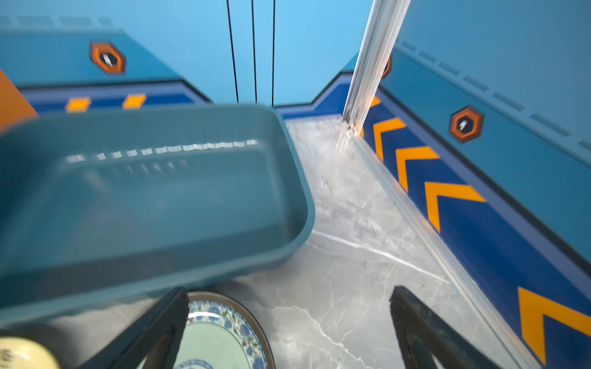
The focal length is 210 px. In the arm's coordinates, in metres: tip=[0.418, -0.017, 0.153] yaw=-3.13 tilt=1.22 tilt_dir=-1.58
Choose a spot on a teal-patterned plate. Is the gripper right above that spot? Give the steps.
Teal-patterned plate: at (224, 341)
Going straight down, the gripper lands at: (277, 343)
Error right in the picture ≈ -0.050 m
Error up in the picture ≈ 0.002 m
Picture right, in the arm's axes = (cos(yaw), sin(yaw)) = (cos(-3.13), sin(-3.13)) = (-1.000, -0.012)
Picture up, in the arm's axes = (-sin(yaw), cos(yaw)) = (0.012, -1.000)
Move = error right * picture right + error up * picture up = -0.050 * (-1.000, -0.012) + 0.002 * (0.012, -1.000) = (0.050, -0.001) m
Target = tip + move = (0.418, -0.017) + (0.050, -0.001) = (0.468, -0.018) m
Distance to move = sqrt(0.050^2 + (-0.001)^2) = 0.050 m
Lined up (within 0.02 m)? 0.050 >= 0.02, so no
